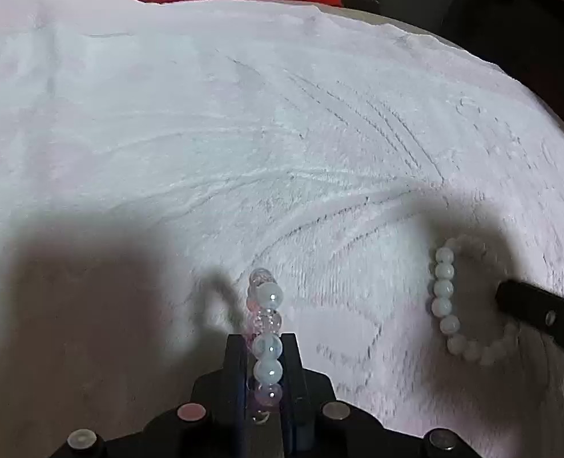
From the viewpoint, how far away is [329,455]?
0.208 feet

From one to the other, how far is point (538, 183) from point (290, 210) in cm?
24.1

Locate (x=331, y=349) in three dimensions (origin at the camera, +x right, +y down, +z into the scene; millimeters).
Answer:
(20, 48, 134)

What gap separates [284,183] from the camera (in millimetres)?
184

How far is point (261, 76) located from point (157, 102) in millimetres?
85

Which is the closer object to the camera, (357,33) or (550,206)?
(550,206)

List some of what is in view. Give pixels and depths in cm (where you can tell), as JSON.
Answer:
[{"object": "white bracelet", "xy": [444, 296]}, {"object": "pale pink towel", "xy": [171, 137], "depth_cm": 19.7}]

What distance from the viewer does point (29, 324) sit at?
0.119m

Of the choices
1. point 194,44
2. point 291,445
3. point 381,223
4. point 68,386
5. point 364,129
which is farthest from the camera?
point 194,44

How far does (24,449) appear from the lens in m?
0.089

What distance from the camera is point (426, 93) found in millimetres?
293

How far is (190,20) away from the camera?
333mm

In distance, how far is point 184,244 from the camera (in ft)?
0.500

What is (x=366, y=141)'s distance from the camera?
0.729 feet

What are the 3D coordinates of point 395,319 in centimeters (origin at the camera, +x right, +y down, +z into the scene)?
(5.0, 3.9, 14.6)

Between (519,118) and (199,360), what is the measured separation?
0.412 meters

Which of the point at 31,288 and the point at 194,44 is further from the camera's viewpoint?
the point at 194,44

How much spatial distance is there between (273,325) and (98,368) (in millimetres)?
71
